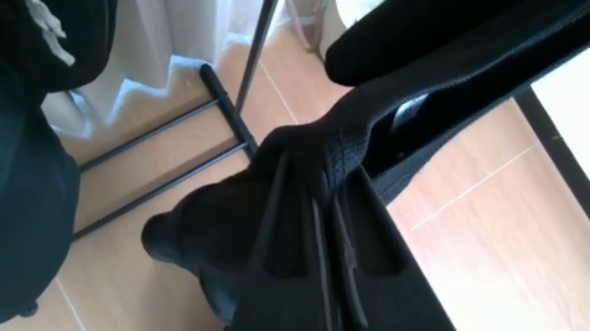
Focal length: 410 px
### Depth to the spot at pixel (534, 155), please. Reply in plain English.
From the look of it, the spot at pixel (534, 155) is 1564 mm from the camera.

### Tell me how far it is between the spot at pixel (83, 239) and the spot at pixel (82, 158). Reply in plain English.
Straight-line distance, the spot at pixel (83, 239) to the spot at pixel (82, 158): 240 mm.

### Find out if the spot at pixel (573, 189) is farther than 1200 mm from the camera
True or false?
true

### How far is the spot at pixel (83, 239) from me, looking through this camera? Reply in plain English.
The camera's distance to the spot at pixel (83, 239) comes out to 1131 mm.

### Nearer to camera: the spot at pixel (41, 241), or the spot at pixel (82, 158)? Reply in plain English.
The spot at pixel (41, 241) and the spot at pixel (82, 158) differ in depth, and the closer of them is the spot at pixel (41, 241).

